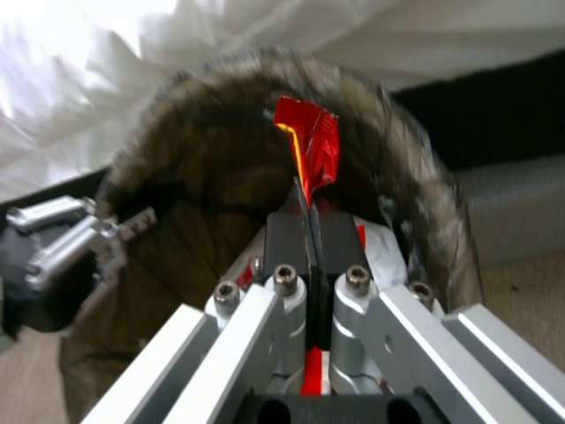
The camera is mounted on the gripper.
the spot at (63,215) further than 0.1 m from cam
Yep.

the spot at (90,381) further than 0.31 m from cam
Nope.

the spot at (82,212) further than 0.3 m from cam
Nope.

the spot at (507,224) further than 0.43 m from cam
Nope.

